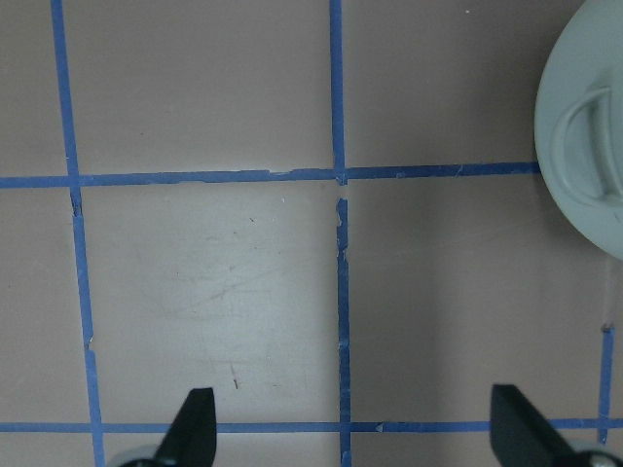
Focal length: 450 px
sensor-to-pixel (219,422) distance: 43.1 centimetres
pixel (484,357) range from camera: 41.4 centimetres
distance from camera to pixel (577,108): 26.5 centimetres
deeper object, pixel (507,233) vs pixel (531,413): Pixel (507,233)
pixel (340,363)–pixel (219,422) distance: 13.0 centimetres
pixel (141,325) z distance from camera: 42.1 centimetres
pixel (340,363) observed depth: 41.9 centimetres
